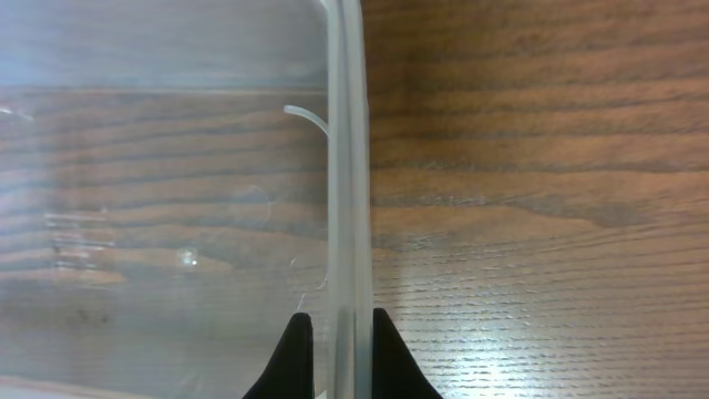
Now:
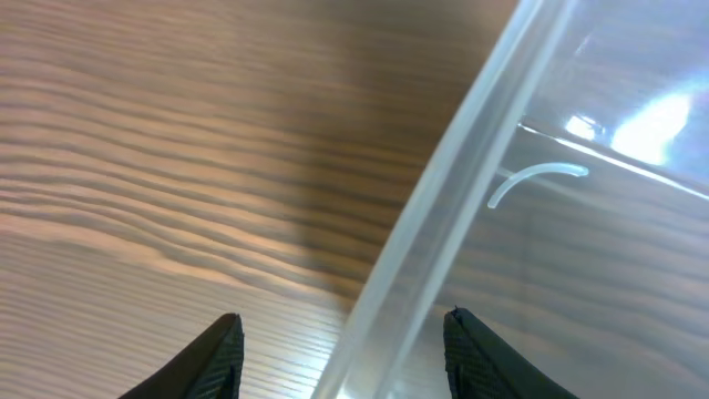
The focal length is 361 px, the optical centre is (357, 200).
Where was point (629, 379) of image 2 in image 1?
[180, 280]
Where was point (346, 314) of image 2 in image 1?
out of view
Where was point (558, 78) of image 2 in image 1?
[37, 23]
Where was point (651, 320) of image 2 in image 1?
[181, 224]
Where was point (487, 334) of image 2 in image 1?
on the gripper
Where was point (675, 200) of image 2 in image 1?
[166, 104]
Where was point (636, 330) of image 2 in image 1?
[172, 237]
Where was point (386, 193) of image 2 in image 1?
out of view
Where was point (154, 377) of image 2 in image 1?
on the gripper
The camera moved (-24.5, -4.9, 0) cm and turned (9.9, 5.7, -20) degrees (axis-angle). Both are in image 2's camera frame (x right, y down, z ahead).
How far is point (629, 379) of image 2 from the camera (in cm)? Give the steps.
Same point in image 1: (180, 280)
Lens distortion: small
Corrected for the turn = (180, 280) rotated by (-9.9, -5.7, 20) degrees = (95, 274)
Shift in x = 95 - 629 = -534 px
Pixels from centre = 95 - 357 = -262 px
Depth = (focal length * move right - pixels from centre * move ahead) / shift = (361 * (-24.5) - (-262) * 0) / (-534) = (-8844.5 - 0) / (-534) = -8844.5 / (-534) = 16.6 cm
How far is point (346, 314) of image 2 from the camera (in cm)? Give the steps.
Same point in image 1: out of view, so can't triangulate
Estimated depth: about 17.4 cm
